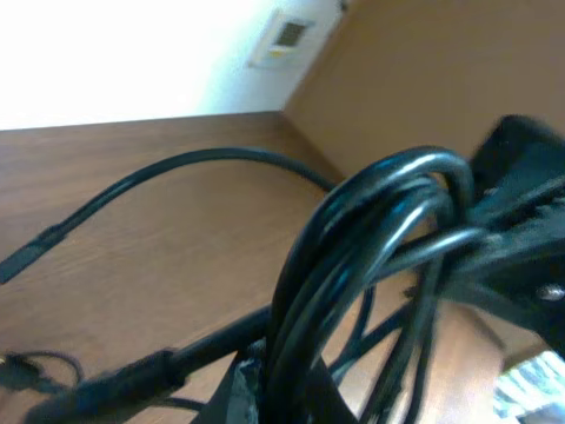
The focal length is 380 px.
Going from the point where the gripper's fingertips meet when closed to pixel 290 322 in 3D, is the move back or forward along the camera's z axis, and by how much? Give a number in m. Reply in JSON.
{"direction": "back", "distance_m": 0.023}

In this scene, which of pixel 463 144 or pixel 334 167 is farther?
pixel 334 167

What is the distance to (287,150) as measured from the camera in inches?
36.49

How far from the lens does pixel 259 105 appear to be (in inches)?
37.65

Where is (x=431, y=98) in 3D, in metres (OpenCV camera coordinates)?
(0.327, -0.249, 0.833)

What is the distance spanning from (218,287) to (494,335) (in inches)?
26.71

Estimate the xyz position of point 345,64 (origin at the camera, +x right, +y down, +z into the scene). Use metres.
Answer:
(0.153, -0.358, 0.924)

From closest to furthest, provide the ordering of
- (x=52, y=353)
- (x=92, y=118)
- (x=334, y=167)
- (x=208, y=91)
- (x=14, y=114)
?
(x=52, y=353) → (x=14, y=114) → (x=92, y=118) → (x=208, y=91) → (x=334, y=167)

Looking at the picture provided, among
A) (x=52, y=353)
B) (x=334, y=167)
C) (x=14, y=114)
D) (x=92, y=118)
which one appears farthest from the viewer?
(x=334, y=167)

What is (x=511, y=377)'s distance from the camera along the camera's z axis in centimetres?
193.6

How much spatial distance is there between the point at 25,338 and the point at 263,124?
696 millimetres

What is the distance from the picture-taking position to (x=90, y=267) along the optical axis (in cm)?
46.8

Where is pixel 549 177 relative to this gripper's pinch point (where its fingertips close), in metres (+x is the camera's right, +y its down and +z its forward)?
(0.100, -0.047, 0.046)

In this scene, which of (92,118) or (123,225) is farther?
(92,118)

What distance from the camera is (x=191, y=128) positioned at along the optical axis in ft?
2.55

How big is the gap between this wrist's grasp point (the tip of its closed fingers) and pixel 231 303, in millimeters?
462

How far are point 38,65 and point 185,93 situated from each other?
0.28m

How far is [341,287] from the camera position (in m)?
0.07

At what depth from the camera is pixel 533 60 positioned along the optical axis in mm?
715

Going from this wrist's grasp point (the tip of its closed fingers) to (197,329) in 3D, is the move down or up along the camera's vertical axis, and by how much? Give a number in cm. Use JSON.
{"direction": "down", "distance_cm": 11.5}

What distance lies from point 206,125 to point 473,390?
73.6 centimetres

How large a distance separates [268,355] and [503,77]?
859 millimetres

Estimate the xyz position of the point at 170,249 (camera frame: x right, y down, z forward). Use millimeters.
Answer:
(-161, 53, 551)

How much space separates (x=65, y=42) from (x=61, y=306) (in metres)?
0.34

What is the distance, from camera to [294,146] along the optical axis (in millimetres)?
960

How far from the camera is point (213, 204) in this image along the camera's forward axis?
2.176 ft
